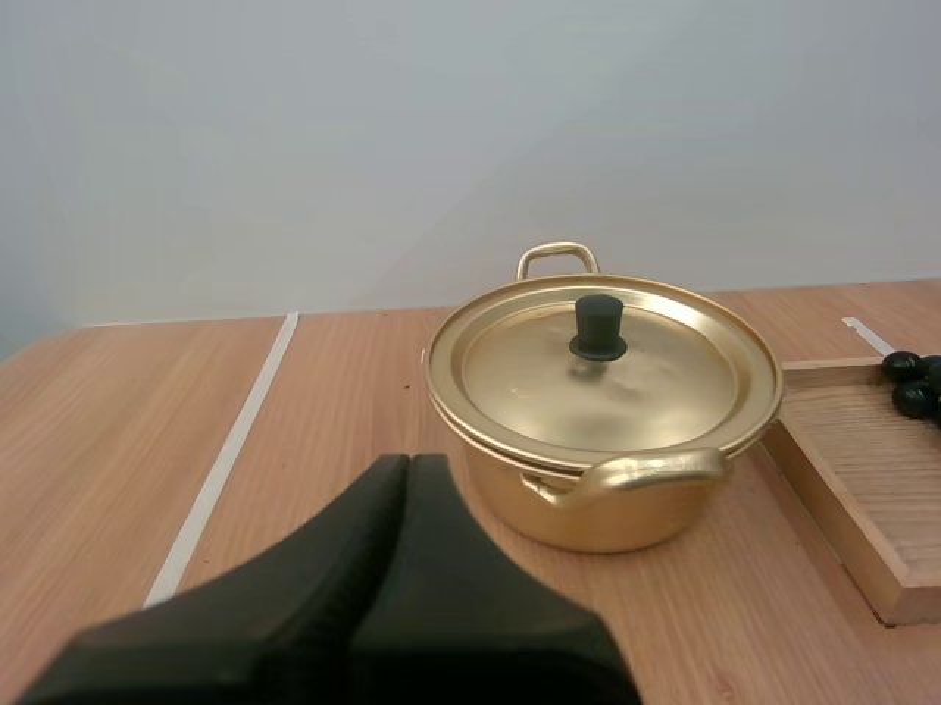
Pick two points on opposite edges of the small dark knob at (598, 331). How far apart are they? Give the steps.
Actual size ≈ 3.1 cm
Endpoints: (598, 295), (598, 360)
Size in pixels = 360 - 295 = 65 px
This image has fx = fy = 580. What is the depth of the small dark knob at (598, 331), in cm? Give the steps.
Distance from the camera = focal length * actual size / size in pixels = 580 * 3.1 / 65 = 27.7 cm
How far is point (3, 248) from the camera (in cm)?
45.4
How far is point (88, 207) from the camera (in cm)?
44.0
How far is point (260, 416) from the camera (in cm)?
37.3
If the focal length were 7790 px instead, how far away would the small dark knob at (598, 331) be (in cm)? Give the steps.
Distance from the camera = focal length * actual size / size in pixels = 7790 * 3.1 / 65 = 371.5 cm
